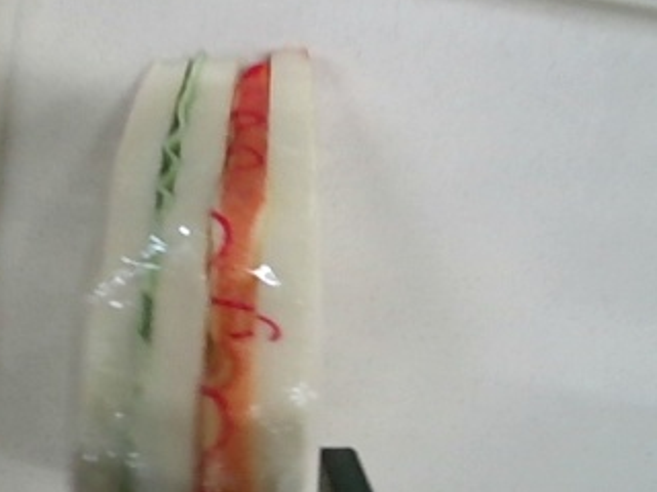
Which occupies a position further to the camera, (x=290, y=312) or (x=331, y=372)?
(x=331, y=372)

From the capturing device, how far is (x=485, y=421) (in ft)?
0.874

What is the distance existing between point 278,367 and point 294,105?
0.263ft

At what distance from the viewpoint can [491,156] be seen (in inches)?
9.65

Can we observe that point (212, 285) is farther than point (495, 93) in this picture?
No

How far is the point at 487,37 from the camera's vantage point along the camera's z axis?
0.775 feet

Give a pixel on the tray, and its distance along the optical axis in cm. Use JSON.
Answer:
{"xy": [563, 244], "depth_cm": 25.4}

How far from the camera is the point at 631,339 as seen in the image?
0.264m

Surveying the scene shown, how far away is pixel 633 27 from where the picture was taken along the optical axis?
0.788 feet

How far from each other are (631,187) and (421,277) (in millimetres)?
69

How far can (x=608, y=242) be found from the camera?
256mm

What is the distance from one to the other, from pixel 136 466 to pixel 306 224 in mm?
71

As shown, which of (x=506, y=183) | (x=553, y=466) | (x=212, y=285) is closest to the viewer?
(x=212, y=285)

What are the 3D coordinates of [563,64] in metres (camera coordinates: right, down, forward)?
(0.068, -0.054, 0.241)

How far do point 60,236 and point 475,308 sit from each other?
0.429 feet

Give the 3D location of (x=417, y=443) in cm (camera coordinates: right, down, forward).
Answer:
(2.8, 6.4, 26.6)

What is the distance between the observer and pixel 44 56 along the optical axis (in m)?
0.224

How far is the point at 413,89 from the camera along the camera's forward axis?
0.779 feet
